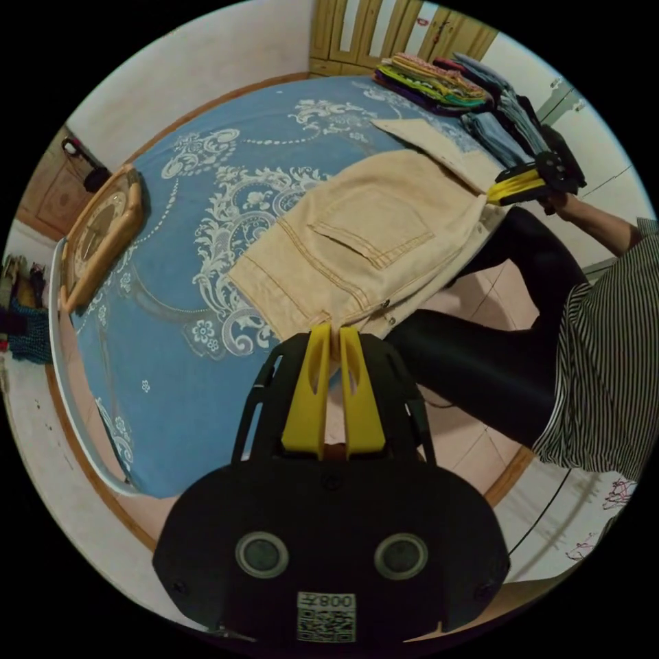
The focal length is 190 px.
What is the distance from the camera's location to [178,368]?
0.291m

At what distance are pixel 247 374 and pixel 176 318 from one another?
7.33 inches

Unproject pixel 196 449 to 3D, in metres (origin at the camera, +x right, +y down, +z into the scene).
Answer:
(-0.267, 0.222, 0.282)

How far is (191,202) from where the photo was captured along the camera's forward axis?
317 mm

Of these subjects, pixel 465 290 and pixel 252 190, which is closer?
pixel 252 190

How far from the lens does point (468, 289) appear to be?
102.5 centimetres

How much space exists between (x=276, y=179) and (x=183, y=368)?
441 millimetres

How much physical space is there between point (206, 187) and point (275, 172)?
0.174 metres

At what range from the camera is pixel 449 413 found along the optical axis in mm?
1012

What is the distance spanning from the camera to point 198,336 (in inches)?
11.82

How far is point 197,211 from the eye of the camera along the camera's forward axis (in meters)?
0.317

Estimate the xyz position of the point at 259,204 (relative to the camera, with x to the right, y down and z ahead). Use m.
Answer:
(-0.153, -0.274, 0.331)

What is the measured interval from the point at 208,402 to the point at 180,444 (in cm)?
13.0

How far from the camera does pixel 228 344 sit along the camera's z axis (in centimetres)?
30.5

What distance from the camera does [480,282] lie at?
103.1 centimetres

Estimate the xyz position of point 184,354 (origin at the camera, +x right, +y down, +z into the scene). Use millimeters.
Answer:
(-276, 35, 295)

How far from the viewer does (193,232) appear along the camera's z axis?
314 millimetres

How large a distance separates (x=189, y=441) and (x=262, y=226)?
1.462ft

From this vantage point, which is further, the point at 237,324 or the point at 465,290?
the point at 465,290

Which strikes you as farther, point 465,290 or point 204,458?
point 465,290

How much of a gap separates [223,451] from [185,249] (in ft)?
1.345
